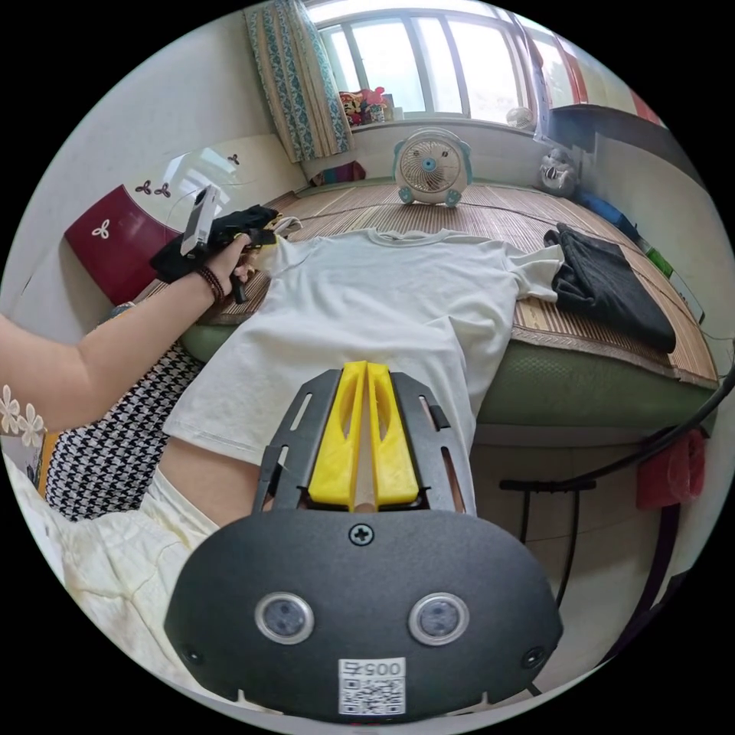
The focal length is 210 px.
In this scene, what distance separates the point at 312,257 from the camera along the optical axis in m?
0.486

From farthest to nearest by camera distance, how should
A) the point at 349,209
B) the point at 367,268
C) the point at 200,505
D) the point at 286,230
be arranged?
the point at 349,209 → the point at 286,230 → the point at 367,268 → the point at 200,505

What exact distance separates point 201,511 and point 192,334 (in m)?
0.494

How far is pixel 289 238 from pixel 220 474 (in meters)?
0.776

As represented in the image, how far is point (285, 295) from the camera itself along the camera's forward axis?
415mm

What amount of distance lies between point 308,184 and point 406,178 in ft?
4.529

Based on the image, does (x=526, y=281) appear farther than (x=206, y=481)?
Yes

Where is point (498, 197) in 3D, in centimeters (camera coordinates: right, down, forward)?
(61.1, -82.4, 71.5)

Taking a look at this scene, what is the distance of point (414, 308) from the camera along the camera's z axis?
33.8cm

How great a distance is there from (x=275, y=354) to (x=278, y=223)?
1.932 ft

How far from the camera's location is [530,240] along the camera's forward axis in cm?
41.5

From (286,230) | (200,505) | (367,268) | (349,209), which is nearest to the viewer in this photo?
(200,505)

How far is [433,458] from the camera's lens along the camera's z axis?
68 millimetres

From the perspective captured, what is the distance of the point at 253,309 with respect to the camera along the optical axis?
42.7 cm

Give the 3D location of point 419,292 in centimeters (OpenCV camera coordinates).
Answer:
(8.7, -13.7, 35.8)

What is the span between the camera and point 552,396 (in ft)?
0.846

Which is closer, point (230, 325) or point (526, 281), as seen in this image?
point (526, 281)

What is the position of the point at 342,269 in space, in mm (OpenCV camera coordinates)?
(-62, -221, 443)

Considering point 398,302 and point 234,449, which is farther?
point 398,302

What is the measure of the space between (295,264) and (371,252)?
187 mm

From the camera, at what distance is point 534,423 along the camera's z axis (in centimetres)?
29.7

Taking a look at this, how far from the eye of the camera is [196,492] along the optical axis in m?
0.177

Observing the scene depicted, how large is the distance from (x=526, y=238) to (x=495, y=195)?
2.058ft
